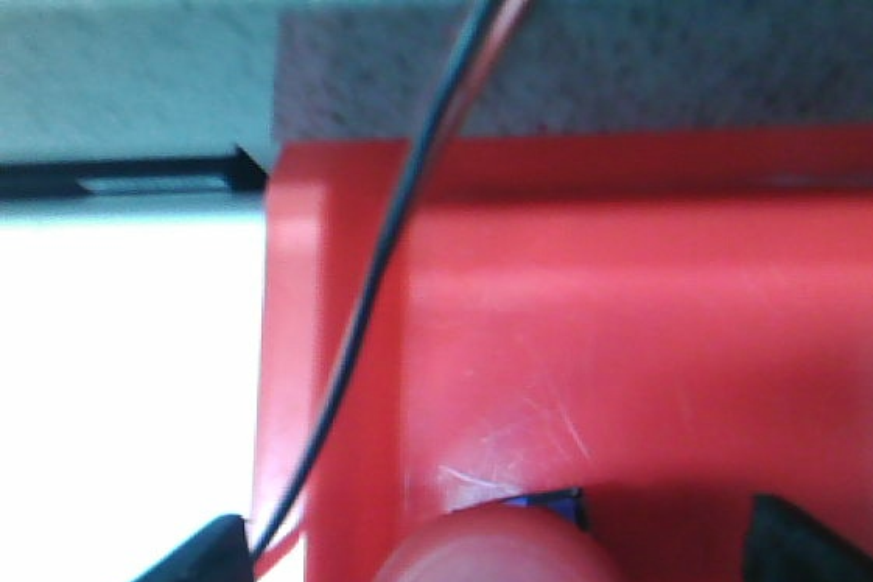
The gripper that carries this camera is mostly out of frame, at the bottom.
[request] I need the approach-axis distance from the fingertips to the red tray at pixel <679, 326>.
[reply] Estimated 7.2 cm.
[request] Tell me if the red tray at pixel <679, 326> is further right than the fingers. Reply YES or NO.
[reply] YES.
